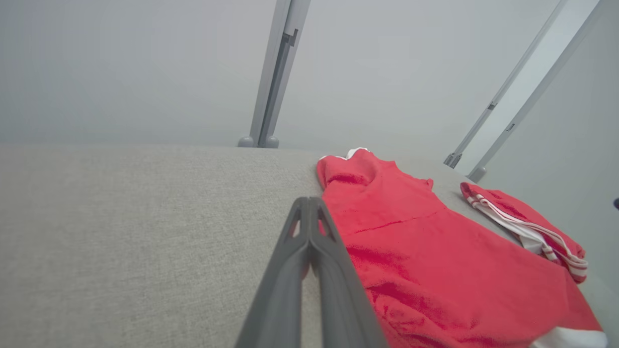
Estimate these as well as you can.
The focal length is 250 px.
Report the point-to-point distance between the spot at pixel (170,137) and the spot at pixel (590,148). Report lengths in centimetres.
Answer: About 134.5 cm apart.
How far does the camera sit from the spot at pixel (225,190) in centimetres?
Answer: Approximately 24.1 cm.
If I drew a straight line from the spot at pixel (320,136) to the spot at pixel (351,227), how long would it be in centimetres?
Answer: Roughly 58.7 cm in a straight line.
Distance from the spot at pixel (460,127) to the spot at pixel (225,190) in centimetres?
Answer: It comes to 113.5 cm.
